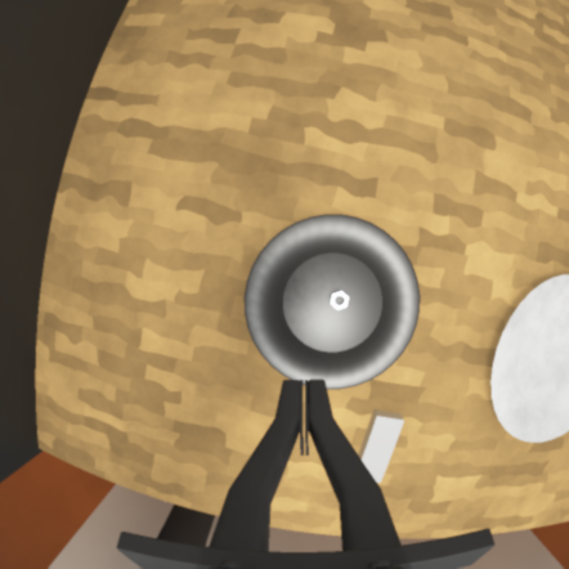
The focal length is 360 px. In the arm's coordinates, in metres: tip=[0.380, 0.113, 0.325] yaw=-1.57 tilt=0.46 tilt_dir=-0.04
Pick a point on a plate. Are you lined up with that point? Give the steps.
Plate: at (305, 309)
Where the gripper would land: (300, 300)
Error right in the image ≈ 0.006 m
Error up in the image ≈ -0.011 m
Image right, in the arm's axes = (cos(yaw), sin(yaw)) = (cos(-1.57), sin(-1.57)) = (0.001, -1.000)
Image up, in the arm's axes = (-sin(yaw), cos(yaw)) = (1.000, 0.001)
Move = error right · image right + error up · image up = 0.006 · (0.001, -1.000) + (-0.011) · (1.000, 0.001) = (-0.011, -0.006) m
Target = tip + move = (0.380, 0.113) + (-0.011, -0.006) = (0.369, 0.107) m
Distance to move = √((-0.011)² + (-0.006)²) = 0.013 m
Lined up (within 0.02 m)? 0.013 < 0.02, so yes
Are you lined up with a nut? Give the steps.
Nut: at (341, 305)
Where the gripper would land: (300, 300)
Error right in the image ≈ 0.048 m
Error up in the image ≈ -0.006 m
Image right, in the arm's axes = (cos(yaw), sin(yaw)) = (cos(-1.57), sin(-1.57)) = (0.001, -1.000)
Image up, in the arm's axes = (-sin(yaw), cos(yaw)) = (1.000, 0.001)
Move = error right · image right + error up · image up = 0.048 · (0.001, -1.000) + (-0.006) · (1.000, 0.001) = (-0.006, -0.048) m
Target = tip + move = (0.380, 0.113) + (-0.006, -0.048) = (0.374, 0.065) m
Distance to move = √((-0.006)² + (-0.048)²) = 0.048 m
Lined up (within 0.02 m)? 0.048 ≥ 0.02, so no
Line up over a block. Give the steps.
Block: at (380, 442)
Where the gripper would land: (300, 300)
Error right in the image ≈ 0.097 m
Error up in the image ≈ -0.184 m
Image right, in the arm's axes = (cos(yaw), sin(yaw)) = (cos(-1.57), sin(-1.57)) = (0.001, -1.000)
Image up, in the arm's axes = (-sin(yaw), cos(yaw)) = (1.000, 0.001)
Move = error right · image right + error up · image up = 0.097 · (0.001, -1.000) + (-0.184) · (1.000, 0.001) = (-0.184, -0.097) m
Target = tip + move = (0.380, 0.113) + (-0.184, -0.097) = (0.196, 0.016) m
Distance to move = √((-0.184)² + (-0.097)²) = 0.208 m
Lined up already (within 0.02 m)? 0.208 ≥ 0.02, so no
